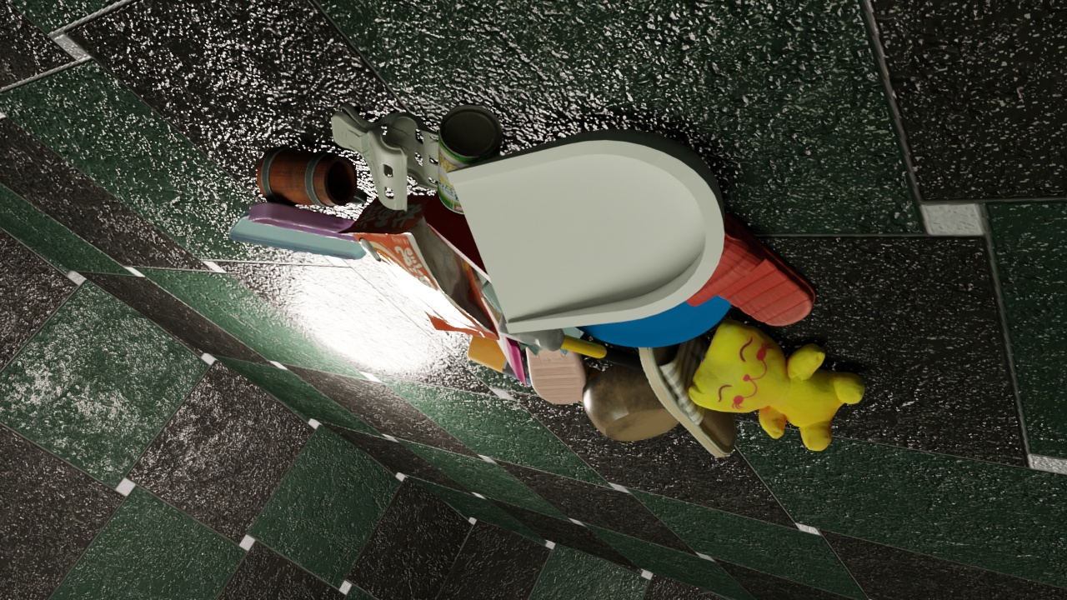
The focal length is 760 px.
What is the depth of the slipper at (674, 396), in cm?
105.3
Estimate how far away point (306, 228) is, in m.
1.09
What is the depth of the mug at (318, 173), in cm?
104.1
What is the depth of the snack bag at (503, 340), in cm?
108.3
